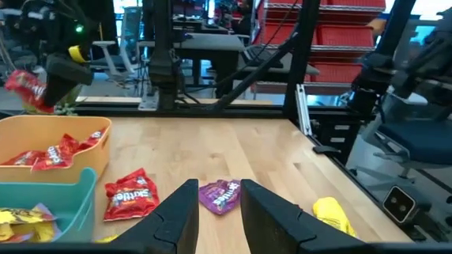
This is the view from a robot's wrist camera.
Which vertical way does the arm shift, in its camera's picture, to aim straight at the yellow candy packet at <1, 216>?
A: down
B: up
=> A: down
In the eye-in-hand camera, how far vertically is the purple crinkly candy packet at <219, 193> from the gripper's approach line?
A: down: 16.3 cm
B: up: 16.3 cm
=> A: down: 16.3 cm
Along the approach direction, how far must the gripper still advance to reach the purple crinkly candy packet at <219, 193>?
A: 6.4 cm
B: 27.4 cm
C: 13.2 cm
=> B: 27.4 cm
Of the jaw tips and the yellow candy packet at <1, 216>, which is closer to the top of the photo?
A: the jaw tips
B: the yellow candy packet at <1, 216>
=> A: the jaw tips
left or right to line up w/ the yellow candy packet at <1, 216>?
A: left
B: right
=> A: left
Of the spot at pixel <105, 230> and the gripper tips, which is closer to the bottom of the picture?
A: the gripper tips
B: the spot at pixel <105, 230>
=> B: the spot at pixel <105, 230>
